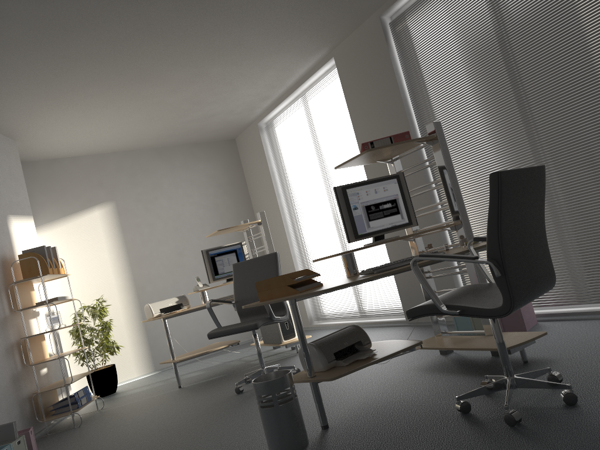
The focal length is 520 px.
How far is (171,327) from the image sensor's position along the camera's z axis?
22.8 ft

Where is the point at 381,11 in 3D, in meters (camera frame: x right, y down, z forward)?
(0.75, -1.98, 4.82)

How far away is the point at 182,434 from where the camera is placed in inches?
135

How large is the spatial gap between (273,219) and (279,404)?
15.6 ft

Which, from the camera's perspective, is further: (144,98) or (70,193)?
(70,193)

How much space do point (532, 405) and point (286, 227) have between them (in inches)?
198

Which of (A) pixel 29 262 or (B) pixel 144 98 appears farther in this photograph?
(B) pixel 144 98

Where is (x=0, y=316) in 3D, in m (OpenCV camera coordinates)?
(-2.61, 0.80, 4.54)

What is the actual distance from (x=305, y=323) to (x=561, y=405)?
502 centimetres

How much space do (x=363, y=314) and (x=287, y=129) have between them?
2567 mm

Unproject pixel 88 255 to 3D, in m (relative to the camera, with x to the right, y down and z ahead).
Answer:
(-2.70, 0.39, 6.62)

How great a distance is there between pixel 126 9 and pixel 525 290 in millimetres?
3281

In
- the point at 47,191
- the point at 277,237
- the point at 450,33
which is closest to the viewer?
the point at 450,33

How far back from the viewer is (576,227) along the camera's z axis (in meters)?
3.67

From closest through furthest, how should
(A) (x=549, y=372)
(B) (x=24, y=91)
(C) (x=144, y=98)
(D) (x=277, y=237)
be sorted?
(A) (x=549, y=372) → (B) (x=24, y=91) → (C) (x=144, y=98) → (D) (x=277, y=237)

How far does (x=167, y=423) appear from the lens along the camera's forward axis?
3835 mm

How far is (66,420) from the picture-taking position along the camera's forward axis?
504cm

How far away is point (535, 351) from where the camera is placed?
10.4 feet

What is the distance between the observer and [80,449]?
3.75 meters

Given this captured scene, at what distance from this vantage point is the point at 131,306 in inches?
266

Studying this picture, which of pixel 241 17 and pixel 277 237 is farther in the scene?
pixel 277 237

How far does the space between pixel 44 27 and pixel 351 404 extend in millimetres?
3346

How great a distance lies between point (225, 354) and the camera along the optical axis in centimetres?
674
